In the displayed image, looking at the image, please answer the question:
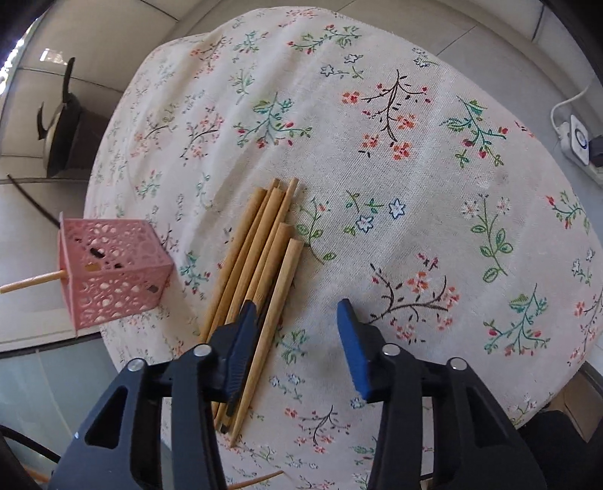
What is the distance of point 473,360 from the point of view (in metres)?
0.09

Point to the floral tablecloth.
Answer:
(414, 158)

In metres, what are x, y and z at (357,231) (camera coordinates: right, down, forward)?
(0.032, -0.010, 0.121)

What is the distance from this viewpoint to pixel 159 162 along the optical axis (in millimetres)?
197

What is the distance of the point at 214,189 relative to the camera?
0.16 meters

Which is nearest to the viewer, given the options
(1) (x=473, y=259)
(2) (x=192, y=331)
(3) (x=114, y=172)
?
(1) (x=473, y=259)

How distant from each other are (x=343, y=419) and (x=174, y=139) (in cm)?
27.8

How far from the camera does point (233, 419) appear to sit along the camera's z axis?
0.16m

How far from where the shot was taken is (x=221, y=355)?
7.7 cm

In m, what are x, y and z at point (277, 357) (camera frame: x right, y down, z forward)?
(-0.014, 0.074, 0.146)

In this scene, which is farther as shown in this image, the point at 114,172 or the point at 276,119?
the point at 114,172

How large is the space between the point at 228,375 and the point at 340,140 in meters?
0.13

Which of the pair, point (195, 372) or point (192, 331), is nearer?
point (195, 372)

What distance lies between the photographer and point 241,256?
0.15 metres

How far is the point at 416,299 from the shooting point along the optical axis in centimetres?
10.9

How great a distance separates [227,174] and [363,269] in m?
0.11

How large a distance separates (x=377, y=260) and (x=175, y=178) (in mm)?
182

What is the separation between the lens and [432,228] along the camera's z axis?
10.3 centimetres
